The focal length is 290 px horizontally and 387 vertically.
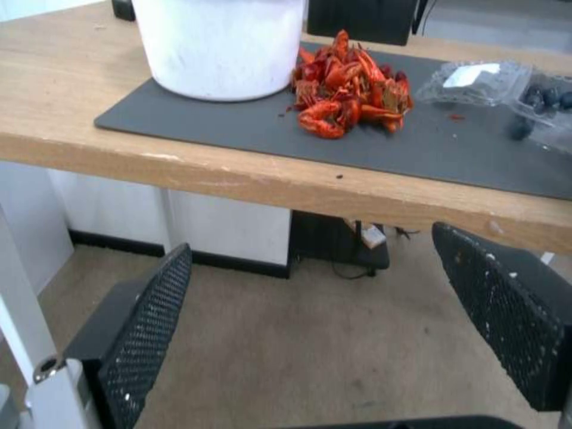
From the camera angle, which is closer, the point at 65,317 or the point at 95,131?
the point at 95,131

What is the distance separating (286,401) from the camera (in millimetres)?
873

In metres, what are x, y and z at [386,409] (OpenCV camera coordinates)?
(0.309, 0.436, 0.886)

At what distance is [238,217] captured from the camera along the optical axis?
44.64 inches

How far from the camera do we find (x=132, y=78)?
362 mm

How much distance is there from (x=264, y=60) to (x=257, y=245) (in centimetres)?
89.6

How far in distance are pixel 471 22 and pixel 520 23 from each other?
1.402ft

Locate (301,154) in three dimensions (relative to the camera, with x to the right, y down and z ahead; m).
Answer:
(0.014, -0.043, 0.259)

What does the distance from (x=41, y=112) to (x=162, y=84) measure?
0.117 m

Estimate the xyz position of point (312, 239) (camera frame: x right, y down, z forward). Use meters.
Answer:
(0.119, 0.068, 1.314)

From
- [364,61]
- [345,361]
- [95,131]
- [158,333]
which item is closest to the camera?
[158,333]

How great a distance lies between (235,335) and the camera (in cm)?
100.9

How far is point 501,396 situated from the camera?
954 mm

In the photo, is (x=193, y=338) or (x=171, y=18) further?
(x=193, y=338)

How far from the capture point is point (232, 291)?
3.754ft

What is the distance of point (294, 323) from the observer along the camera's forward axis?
1060 millimetres

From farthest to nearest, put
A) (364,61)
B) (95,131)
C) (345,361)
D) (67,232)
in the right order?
(67,232), (345,361), (364,61), (95,131)

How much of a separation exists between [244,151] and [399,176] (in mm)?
135

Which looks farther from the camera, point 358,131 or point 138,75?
point 138,75

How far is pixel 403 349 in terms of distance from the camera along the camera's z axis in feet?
3.370

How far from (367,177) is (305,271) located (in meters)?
1.022

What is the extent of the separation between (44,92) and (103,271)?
101.9 cm

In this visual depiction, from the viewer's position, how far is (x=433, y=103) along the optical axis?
1.278ft
